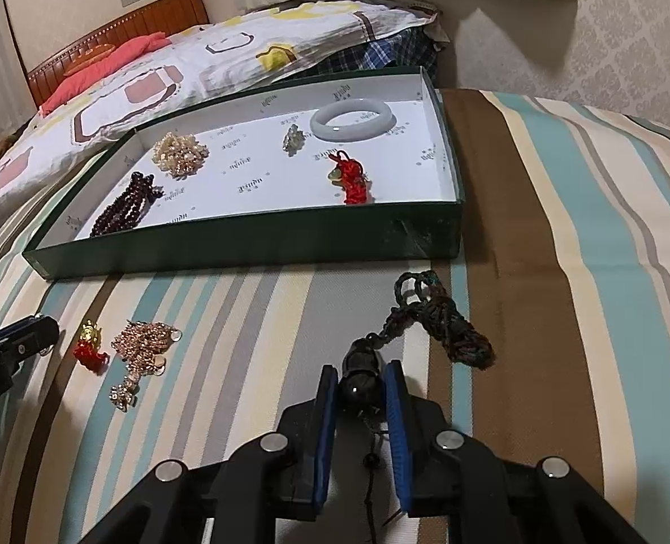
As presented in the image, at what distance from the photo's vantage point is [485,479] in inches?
2.20

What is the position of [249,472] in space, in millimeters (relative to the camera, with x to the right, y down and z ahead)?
(-19, 42, 63)

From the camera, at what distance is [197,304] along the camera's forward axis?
0.171 metres

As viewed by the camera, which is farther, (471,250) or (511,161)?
(511,161)

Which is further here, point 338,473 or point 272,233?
point 272,233

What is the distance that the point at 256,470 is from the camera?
64 millimetres

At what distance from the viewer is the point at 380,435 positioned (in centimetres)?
11.1

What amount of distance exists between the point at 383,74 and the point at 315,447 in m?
0.305

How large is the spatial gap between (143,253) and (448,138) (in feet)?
0.616

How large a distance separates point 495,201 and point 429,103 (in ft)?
0.353

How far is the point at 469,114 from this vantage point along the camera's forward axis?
266 millimetres

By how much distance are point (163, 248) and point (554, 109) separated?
1.337ft

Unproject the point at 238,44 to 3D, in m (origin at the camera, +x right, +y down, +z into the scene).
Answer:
(-0.231, -0.530, 0.657)

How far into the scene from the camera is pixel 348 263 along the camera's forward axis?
17.0 cm

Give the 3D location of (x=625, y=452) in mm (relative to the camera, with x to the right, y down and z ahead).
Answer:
(107, 66, 80)

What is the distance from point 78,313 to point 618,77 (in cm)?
89.2

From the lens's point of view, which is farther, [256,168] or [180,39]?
[180,39]

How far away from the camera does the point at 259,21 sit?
31.05 inches

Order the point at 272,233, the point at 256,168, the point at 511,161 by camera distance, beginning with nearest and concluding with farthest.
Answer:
1. the point at 272,233
2. the point at 511,161
3. the point at 256,168

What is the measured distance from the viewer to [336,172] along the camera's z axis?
212 millimetres

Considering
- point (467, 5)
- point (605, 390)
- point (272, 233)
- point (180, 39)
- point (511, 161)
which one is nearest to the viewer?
point (605, 390)

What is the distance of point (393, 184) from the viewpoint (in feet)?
0.676

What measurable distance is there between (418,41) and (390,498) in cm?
94.9
